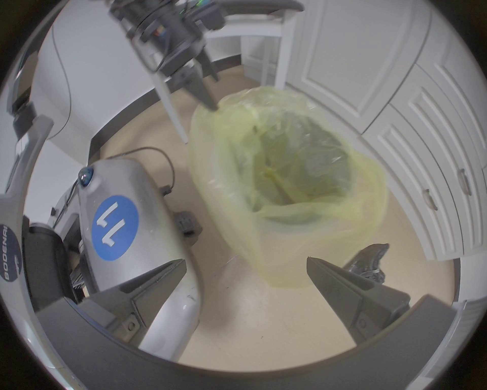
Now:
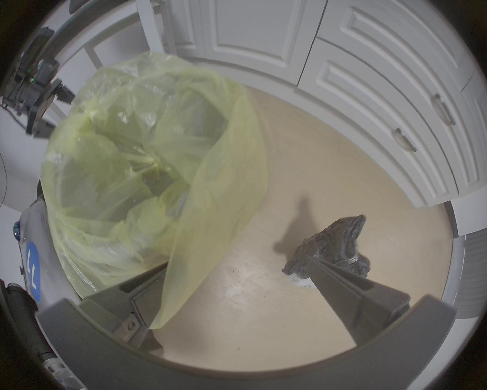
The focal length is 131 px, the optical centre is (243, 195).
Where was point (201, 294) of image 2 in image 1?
[252, 280]
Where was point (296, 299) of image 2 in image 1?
[321, 302]
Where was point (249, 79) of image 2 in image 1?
[322, 115]
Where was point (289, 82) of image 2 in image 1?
[356, 129]
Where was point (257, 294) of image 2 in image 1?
[296, 290]
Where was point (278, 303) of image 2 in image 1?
[308, 302]
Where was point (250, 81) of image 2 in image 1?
[323, 117]
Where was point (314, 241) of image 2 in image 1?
[353, 256]
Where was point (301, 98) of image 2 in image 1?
[361, 144]
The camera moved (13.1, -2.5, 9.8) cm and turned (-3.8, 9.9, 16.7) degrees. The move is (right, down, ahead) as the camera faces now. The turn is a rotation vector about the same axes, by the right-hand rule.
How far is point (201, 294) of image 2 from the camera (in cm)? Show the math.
In image 1: (252, 280)
Lens distortion: too large to triangulate
Estimated depth ~ 25.4 cm
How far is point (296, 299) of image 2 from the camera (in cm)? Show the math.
In image 1: (321, 302)
Lens distortion: too large to triangulate
Estimated depth ~ 25.7 cm
